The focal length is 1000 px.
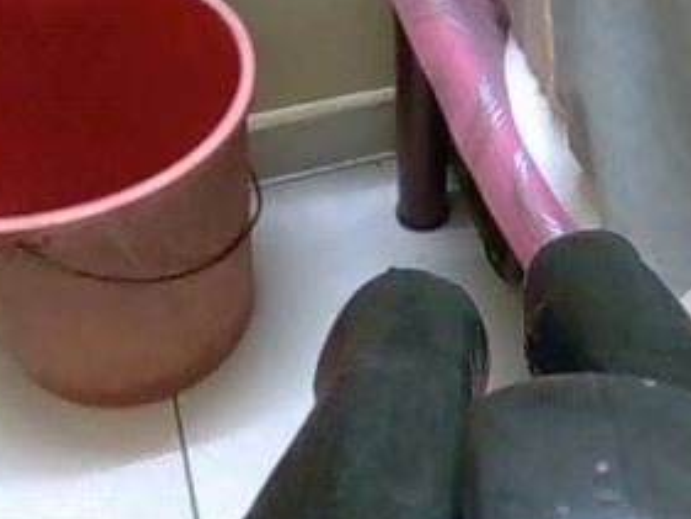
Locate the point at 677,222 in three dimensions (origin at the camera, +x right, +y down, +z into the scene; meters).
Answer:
(0.149, -0.017, 0.438)

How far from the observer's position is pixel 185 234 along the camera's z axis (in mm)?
724

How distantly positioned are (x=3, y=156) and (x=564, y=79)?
20.95 inches

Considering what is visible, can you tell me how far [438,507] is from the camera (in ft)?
0.224

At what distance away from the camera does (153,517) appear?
82.4 cm

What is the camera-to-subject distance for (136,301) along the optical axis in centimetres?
75.7

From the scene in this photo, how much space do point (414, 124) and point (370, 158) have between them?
16.7 centimetres

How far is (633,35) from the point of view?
44.6 centimetres

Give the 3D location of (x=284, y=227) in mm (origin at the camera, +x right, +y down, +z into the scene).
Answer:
(-56, -32, 982)

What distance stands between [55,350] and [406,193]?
33.7cm

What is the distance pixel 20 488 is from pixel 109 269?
0.249 meters

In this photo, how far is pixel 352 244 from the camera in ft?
3.159

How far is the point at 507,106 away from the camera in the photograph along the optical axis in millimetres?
586

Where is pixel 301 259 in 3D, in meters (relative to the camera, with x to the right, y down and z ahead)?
(-0.039, -0.001, 0.958)

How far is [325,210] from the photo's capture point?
3.249 ft

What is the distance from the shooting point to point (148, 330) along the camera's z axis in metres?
0.794
